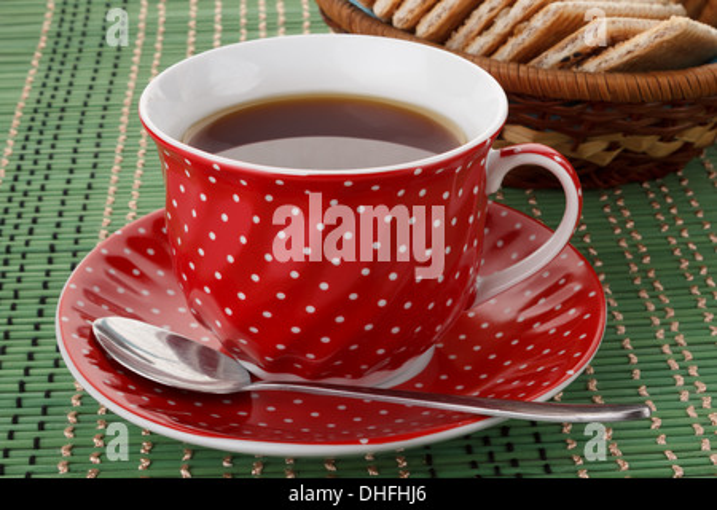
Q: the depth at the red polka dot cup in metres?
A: Roughly 0.340 m.
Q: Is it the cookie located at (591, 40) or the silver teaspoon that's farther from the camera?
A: The cookie.
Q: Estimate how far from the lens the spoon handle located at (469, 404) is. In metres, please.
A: Roughly 0.343 m.
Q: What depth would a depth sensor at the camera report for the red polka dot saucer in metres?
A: Roughly 0.354 m.
